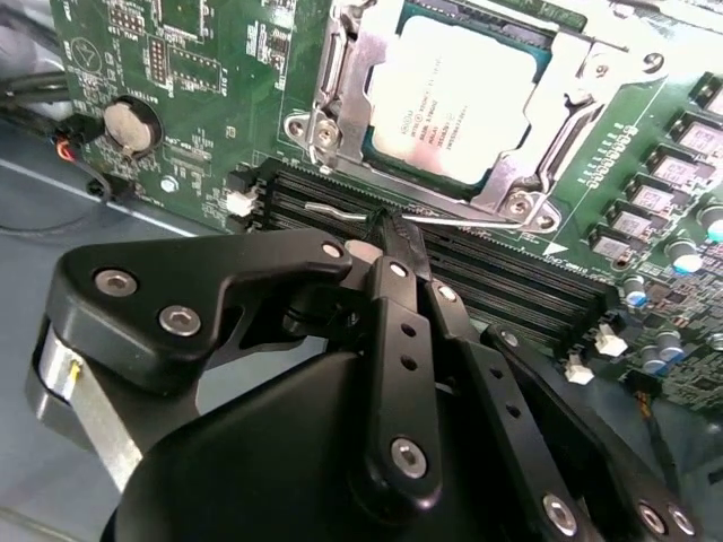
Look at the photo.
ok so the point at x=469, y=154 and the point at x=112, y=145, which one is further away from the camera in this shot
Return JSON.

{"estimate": "point at x=112, y=145"}

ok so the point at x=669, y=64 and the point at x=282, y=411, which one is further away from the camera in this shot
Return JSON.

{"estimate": "point at x=669, y=64"}

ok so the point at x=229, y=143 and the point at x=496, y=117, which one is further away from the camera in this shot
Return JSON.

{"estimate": "point at x=229, y=143"}

